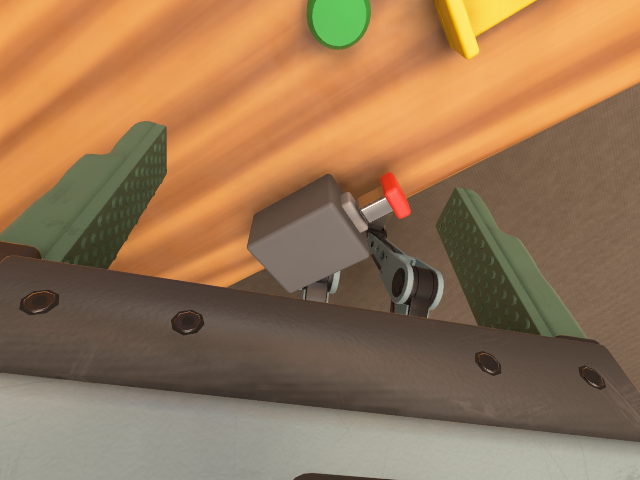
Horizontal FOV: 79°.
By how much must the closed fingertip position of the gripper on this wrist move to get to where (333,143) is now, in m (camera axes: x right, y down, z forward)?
(0.014, -0.061, 0.188)

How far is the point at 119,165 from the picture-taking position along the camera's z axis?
4.29 inches

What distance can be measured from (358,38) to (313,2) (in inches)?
1.49

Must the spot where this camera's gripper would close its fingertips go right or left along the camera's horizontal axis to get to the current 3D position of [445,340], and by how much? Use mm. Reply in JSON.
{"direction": "right", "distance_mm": 25}

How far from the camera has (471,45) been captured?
0.254 meters

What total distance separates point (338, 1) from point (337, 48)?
0.097 ft

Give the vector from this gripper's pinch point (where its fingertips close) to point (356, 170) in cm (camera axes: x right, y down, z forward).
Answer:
(3.6, -4.1, 20.5)

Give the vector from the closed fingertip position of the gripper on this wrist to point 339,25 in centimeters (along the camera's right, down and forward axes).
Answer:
(1.6, -12.1, 10.9)

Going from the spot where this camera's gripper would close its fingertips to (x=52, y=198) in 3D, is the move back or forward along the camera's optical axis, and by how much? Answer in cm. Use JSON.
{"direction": "back", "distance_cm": 5.9}

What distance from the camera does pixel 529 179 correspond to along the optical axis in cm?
120.7

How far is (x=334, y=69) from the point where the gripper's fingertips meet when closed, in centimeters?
18.7

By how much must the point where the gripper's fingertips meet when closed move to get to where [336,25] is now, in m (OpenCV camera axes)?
(0.014, -0.121, 0.109)

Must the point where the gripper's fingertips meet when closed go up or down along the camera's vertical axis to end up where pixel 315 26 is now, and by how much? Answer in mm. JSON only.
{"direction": "up", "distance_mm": 121}

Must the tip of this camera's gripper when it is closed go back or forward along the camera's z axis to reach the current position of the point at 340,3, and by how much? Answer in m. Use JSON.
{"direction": "forward", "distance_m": 0.101}

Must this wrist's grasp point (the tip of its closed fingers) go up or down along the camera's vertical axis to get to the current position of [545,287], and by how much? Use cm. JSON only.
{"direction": "down", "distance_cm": 3.7}

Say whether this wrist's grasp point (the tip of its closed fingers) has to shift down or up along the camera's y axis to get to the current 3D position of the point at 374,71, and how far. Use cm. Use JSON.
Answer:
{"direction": "up", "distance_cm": 10.9}

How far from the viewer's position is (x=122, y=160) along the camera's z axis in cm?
11.1

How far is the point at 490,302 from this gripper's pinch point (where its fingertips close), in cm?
7.7

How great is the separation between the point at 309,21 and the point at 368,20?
4.0 cm

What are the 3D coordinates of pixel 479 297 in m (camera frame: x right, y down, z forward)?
(0.051, 0.018, 0.124)
